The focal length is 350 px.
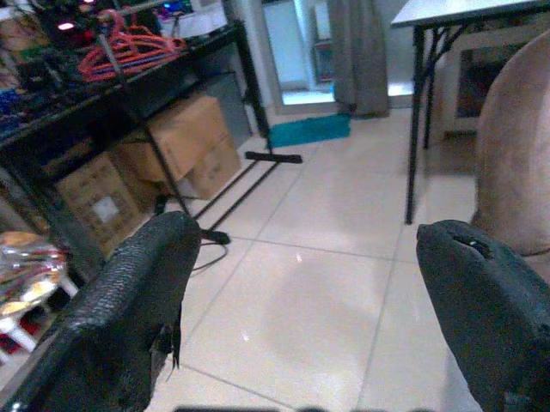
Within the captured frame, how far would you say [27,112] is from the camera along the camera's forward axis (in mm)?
1106

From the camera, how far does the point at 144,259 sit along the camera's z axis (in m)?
0.068

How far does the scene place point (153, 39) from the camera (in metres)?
1.105

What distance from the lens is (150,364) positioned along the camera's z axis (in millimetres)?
66

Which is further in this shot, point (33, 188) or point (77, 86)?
point (77, 86)

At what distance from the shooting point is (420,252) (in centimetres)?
10.1

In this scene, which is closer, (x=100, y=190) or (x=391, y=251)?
(x=391, y=251)

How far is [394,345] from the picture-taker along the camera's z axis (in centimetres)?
93.7

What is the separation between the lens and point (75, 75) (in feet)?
4.066

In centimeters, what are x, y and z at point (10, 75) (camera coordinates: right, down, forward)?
(-105.8, -51.4, 137.5)

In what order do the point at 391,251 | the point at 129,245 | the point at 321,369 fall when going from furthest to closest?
the point at 391,251
the point at 321,369
the point at 129,245

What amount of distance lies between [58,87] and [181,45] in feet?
1.586

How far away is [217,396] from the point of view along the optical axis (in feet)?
3.070

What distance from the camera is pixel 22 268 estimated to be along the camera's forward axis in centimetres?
103.5

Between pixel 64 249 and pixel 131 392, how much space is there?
4.160 ft

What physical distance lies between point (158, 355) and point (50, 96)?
4.590ft

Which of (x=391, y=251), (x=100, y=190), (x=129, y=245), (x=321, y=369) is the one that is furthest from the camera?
(x=100, y=190)

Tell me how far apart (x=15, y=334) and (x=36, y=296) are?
0.153m

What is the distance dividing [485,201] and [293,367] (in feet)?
2.125

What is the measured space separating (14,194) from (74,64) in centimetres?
52.4

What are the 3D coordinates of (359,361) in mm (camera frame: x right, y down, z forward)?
(211, 413, 925)

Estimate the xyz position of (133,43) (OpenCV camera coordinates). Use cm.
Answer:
(-46.5, -51.7, 111.3)

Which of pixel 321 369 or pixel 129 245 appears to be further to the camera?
pixel 321 369
